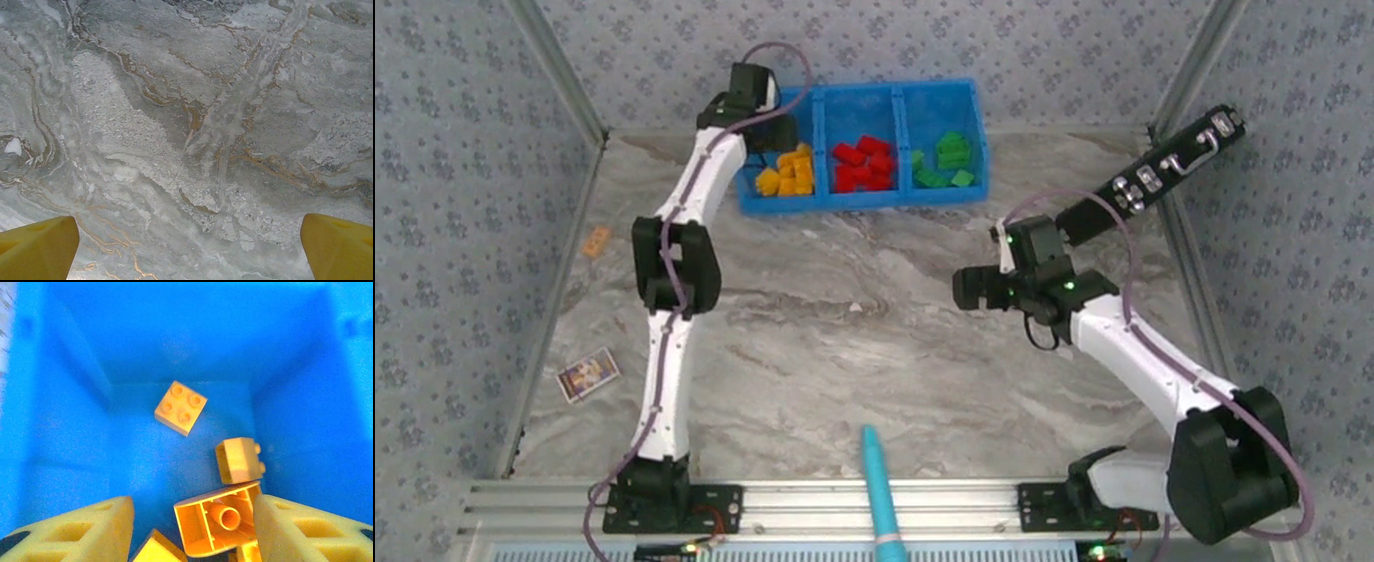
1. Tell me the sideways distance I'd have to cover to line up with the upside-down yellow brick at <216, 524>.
0.6 inches right
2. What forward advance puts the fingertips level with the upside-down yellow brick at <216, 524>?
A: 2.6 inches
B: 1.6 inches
B
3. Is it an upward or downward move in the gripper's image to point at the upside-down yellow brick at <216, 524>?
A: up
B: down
B
